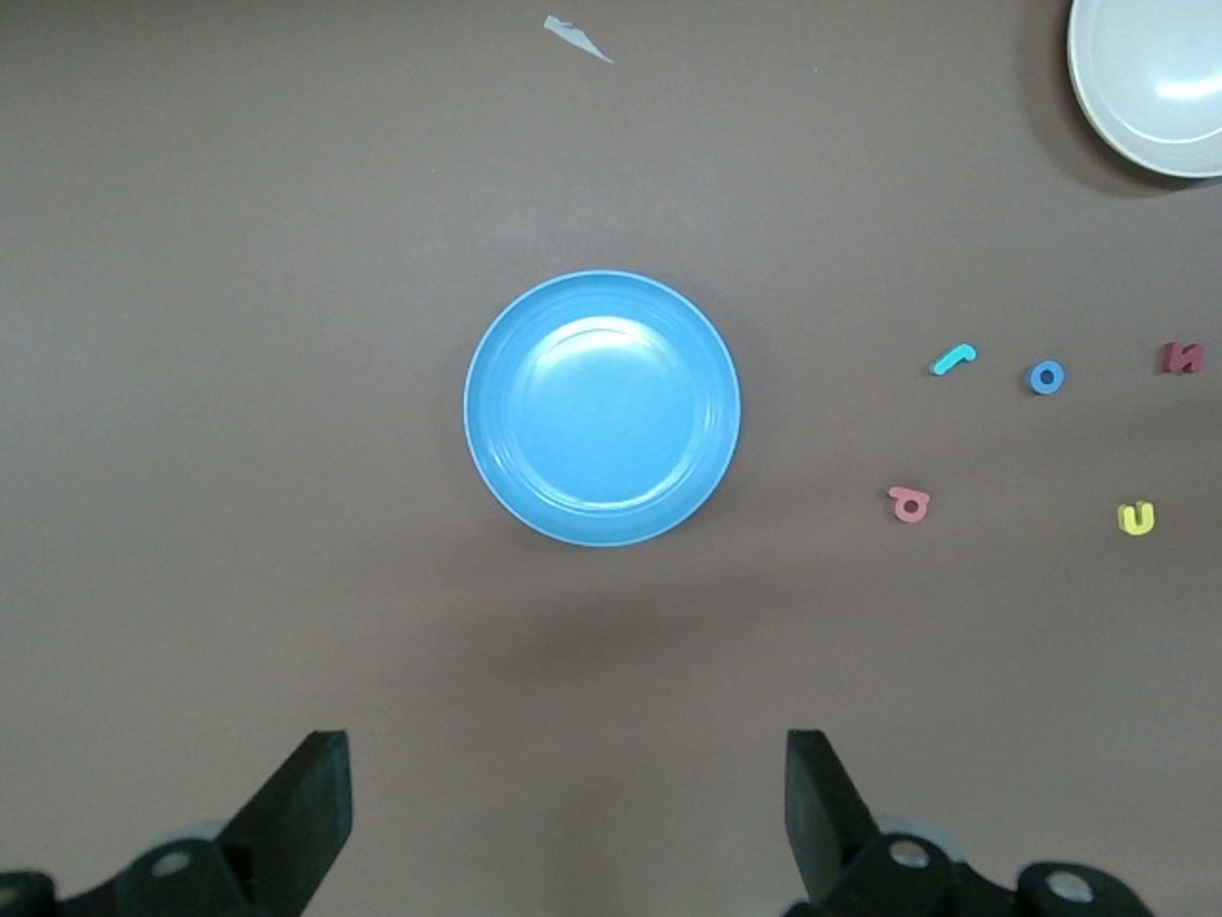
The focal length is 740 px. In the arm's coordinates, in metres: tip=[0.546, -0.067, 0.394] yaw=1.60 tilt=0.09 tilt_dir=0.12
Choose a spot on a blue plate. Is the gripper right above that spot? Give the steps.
Blue plate: pixel (600, 409)
Spot straight below the gripper: (599, 458)
Offset right in the image: about 0.002 m
Offset up in the image: about 0.036 m
Image right, in the arm's axes = (cos(yaw), sin(yaw)) = (cos(1.60), sin(1.60)) = (-0.029, 1.000)
Image up, in the arm's axes = (-sin(yaw), cos(yaw)) = (-1.000, -0.029)
Move = offset right * image right + offset up * image up = 0.002 * (-0.029, 1.000) + 0.036 * (-1.000, -0.029) = (-0.036, 0.001) m
New position = tip + move = (0.546, -0.067) + (-0.036, 0.001) = (0.510, -0.066) m
Length of the move = sqrt((-0.036)^2 + 0.001^2) = 0.036 m
Lined up (within 0.02 m)? 0.036 >= 0.02, so no
